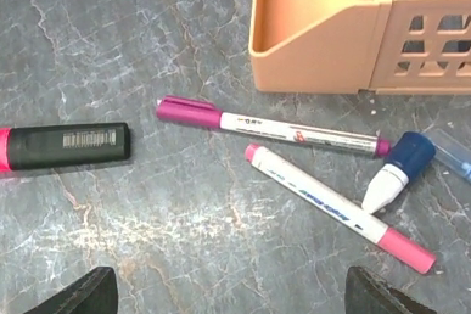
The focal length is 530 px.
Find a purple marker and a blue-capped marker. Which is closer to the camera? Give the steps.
Purple marker: at (183, 111), depth ≈ 32.0 cm
Blue-capped marker: at (411, 153), depth ≈ 29.0 cm
Depths: 29.0 < 32.0
Answer: blue-capped marker
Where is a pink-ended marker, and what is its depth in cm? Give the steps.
Position in the image: (272, 166)
Edges: (247, 149), (430, 266)
Apparent size = √((430 - 247)² + (266 - 149)²) = 217 px
Physical size ≈ 12.1 cm
Distance = focal length × physical size / apparent size = 530 × 12.1 / 217 = 29.6 cm
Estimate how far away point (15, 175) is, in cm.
33.3
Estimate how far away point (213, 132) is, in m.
0.326
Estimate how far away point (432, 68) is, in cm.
28.6
